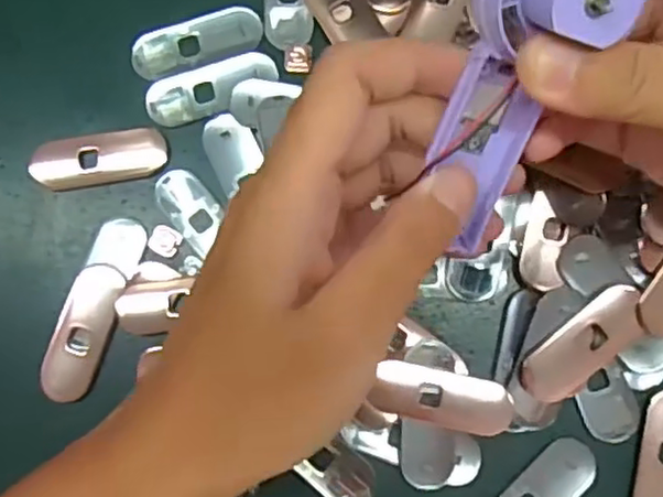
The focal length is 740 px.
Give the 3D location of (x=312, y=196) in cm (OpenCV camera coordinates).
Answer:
(-0.5, -1.3, 18.4)

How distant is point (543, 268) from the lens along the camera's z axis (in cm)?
26.5

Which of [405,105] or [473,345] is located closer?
[405,105]

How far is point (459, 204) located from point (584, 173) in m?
0.08

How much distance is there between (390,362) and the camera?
259 millimetres

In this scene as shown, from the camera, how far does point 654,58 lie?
0.17m

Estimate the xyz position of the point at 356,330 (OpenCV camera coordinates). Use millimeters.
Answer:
(6, 20, 183)

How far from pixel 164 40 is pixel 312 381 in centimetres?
15.8

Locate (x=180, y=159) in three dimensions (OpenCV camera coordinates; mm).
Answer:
(-57, -33, 272)

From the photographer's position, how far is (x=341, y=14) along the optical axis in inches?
10.69

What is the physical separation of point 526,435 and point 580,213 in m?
0.08

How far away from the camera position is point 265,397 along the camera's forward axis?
0.606ft

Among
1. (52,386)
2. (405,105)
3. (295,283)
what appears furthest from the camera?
(52,386)

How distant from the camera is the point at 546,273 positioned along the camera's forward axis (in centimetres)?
26.5

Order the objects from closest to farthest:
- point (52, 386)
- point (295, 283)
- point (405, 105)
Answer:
point (295, 283)
point (405, 105)
point (52, 386)

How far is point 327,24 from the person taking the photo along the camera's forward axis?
0.894 ft

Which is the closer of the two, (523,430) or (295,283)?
(295,283)

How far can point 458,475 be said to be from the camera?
0.26 metres

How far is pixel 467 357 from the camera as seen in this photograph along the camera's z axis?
26.9cm

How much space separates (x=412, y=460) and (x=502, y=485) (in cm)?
3.3

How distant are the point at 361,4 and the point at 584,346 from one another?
0.479ft

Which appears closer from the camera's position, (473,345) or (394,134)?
(394,134)

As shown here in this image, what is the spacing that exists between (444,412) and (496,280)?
0.165ft
